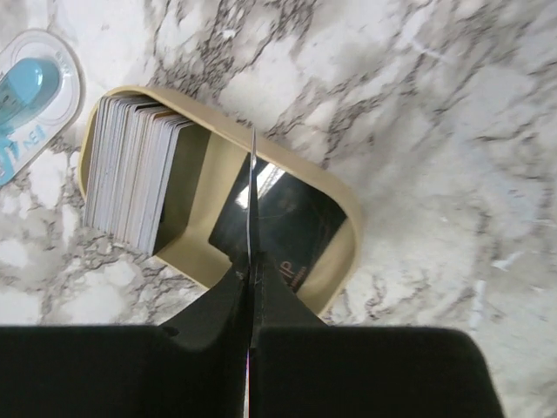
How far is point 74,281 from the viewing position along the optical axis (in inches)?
13.59

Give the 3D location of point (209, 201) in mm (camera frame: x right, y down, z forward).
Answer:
(-50, -5, 273)

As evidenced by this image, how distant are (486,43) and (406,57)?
4.0 centimetres

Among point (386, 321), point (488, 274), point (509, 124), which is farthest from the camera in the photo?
point (386, 321)

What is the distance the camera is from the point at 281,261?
26.3cm

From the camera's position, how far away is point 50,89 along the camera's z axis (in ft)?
0.916

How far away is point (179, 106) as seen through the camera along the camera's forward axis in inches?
8.57

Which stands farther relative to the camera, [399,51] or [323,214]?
[323,214]

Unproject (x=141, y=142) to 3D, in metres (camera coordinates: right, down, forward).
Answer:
(-0.080, -0.039, 0.219)

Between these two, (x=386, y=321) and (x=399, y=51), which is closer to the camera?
(x=399, y=51)

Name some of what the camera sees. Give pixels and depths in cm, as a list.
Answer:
- credit cards [130, 169]: 22.7 cm
- gold tin [339, 252]: 25.2 cm
- single card [288, 216]: 25.1 cm

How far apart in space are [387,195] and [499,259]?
7.8cm

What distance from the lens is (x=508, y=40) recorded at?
19.8 cm

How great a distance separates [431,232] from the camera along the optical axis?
23.9cm

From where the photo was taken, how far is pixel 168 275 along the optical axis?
0.311 m

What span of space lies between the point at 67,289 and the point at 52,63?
20.2cm

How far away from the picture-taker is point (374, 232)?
0.818 ft

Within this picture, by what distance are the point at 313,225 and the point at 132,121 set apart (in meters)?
0.128
